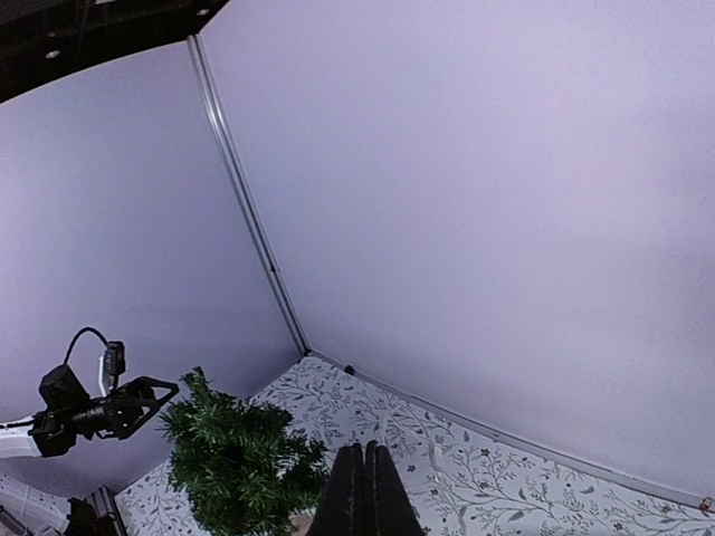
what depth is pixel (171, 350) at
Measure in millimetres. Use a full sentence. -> In camera coordinates, pixel (171, 350) has a depth of 869 mm.
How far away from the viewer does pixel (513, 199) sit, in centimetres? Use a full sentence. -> The estimated depth of pixel (513, 199) from the camera is 46.1 cm.
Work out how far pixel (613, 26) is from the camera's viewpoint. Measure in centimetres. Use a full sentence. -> Along the camera's viewing axis, pixel (613, 26) is 27.0 cm out.
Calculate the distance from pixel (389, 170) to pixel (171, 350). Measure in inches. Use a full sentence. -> A straight line from pixel (389, 170) to pixel (171, 350) would be 27.4 in long.
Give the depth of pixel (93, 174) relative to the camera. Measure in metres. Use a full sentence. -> Pixel (93, 174) lies at roughly 0.682 m from the camera.
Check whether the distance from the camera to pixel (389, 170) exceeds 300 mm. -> yes
